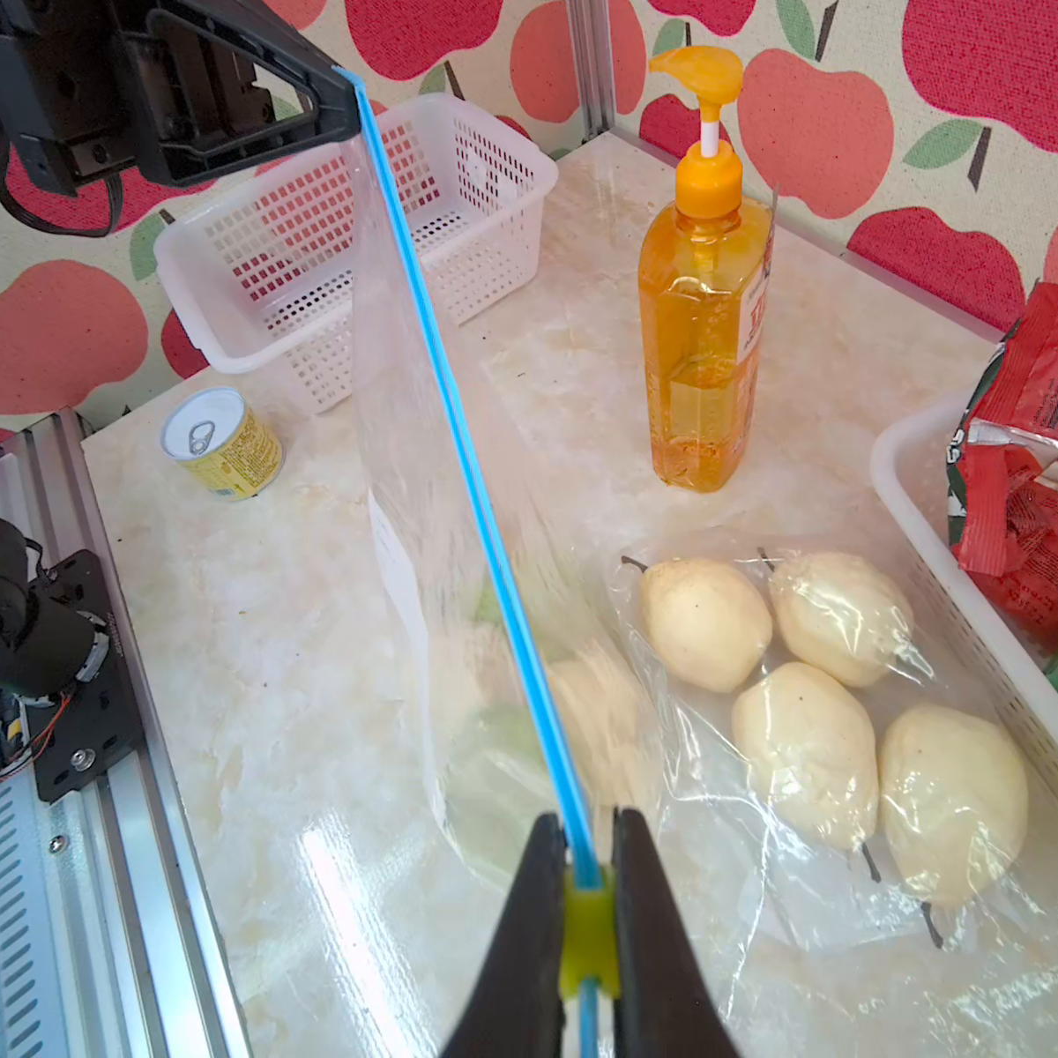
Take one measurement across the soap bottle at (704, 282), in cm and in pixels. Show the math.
Actual size ≈ 26.4 cm
Edges: (691, 490), (719, 49)
Apparent size = √((719 - 691)² + (490 - 49)²) = 442 px
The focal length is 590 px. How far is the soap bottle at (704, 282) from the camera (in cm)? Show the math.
Depth = focal length · actual size / apparent size = 590 · 26.4 / 442 = 35.2 cm
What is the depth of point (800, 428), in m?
0.496
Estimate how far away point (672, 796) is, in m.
0.365
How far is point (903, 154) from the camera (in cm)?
53.8
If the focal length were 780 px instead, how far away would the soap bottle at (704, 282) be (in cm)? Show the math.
Depth = focal length · actual size / apparent size = 780 · 26.4 / 442 = 46.6 cm
